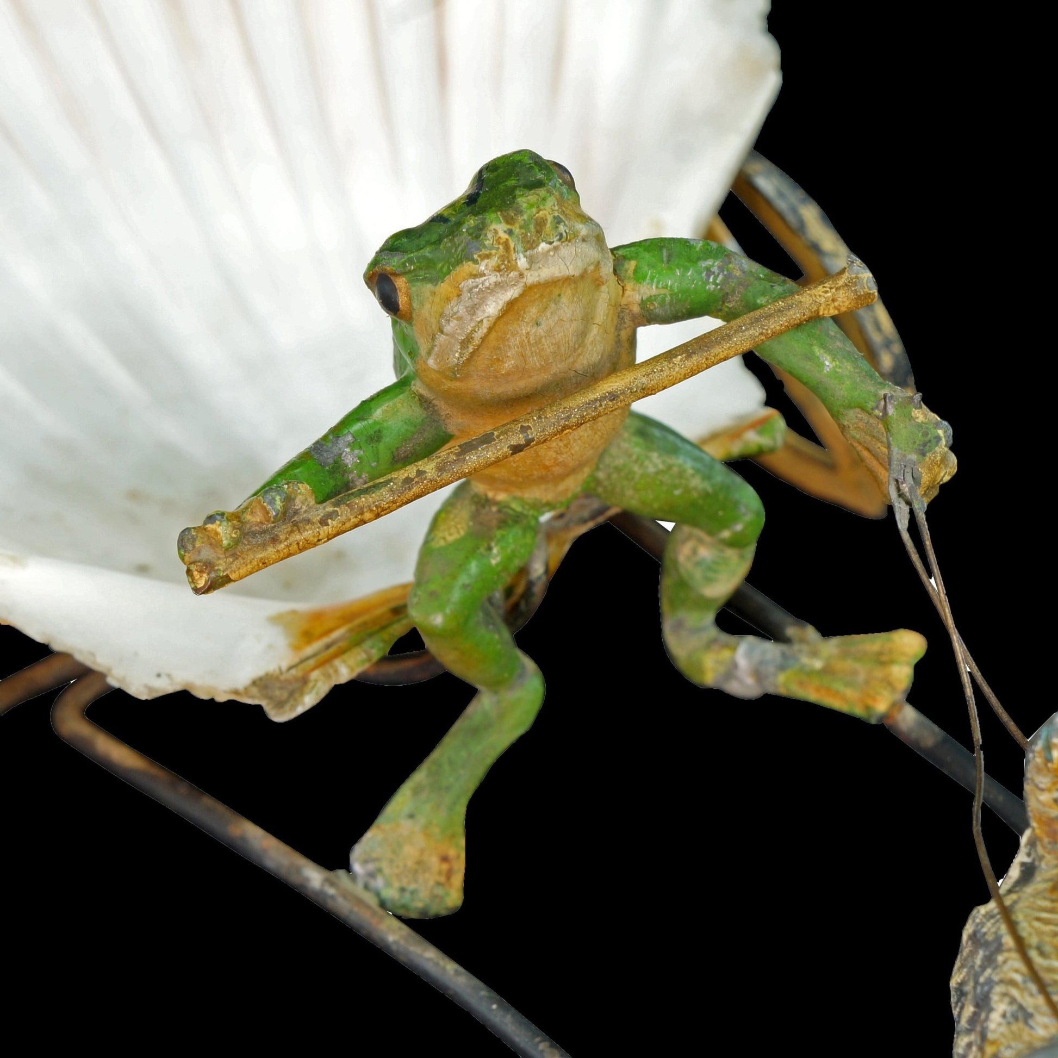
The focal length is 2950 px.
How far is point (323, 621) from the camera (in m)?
0.214
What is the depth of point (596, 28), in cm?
23.0
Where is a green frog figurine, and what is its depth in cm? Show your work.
Location: (515, 356)
Opposite edges: (457, 907), (563, 166)
Size in pixels = sqrt((563 - 457)**2 + (907 - 166)**2) = 749 px
Physical size ~ 5.0 cm
Distance = focal length * physical size / size in pixels = 2950 * 5.0 / 749 = 19.7 cm
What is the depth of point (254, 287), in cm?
23.5
